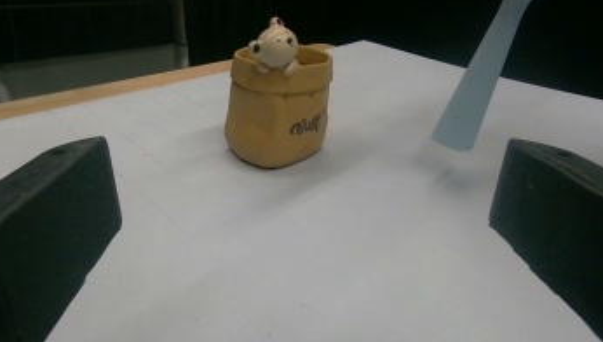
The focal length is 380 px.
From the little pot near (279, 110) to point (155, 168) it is 0.103 m.
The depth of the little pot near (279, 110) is 0.267 m.
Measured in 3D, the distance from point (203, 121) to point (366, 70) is 0.275 m.
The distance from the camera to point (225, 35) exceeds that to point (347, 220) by 1.856 m.
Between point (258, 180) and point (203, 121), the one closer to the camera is point (258, 180).
